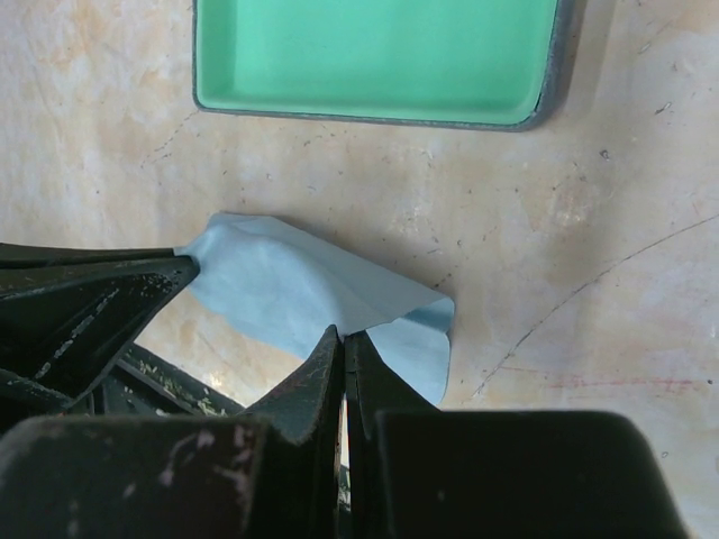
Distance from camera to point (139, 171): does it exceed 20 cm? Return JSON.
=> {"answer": true}
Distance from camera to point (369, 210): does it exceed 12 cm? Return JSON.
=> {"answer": true}
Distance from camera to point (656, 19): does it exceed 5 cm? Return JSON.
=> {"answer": true}
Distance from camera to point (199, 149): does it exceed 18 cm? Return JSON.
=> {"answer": true}
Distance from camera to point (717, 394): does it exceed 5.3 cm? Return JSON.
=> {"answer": true}
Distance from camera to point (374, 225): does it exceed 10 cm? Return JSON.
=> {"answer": true}
